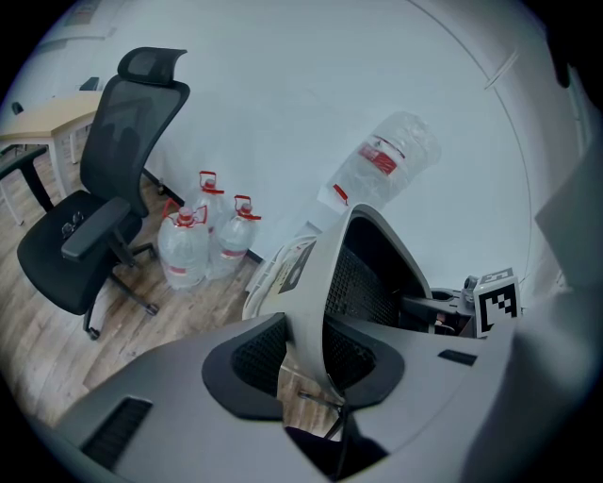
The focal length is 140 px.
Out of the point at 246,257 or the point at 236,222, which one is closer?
the point at 236,222

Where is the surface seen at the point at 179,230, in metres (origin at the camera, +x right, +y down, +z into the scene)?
(-0.508, -0.050, 0.494)

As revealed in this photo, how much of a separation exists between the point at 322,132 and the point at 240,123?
0.470m

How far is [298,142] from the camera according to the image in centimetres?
65.8

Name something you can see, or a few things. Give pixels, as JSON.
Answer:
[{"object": "container", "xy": [364, 283]}]

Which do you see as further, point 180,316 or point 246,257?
point 246,257

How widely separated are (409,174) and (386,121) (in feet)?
0.760

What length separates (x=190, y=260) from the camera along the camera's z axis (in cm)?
59.1

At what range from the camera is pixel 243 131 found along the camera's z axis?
2.174ft

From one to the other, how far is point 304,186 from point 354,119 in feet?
1.444

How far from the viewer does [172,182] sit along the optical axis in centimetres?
92.8

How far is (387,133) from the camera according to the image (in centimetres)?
40.2

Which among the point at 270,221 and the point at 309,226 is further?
the point at 270,221

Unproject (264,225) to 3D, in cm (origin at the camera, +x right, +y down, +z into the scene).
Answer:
(-25.2, -11.8, 98.4)

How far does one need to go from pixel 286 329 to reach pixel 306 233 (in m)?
0.536

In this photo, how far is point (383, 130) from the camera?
1.349ft

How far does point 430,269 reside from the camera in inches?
35.39

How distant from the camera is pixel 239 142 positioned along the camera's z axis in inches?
27.65
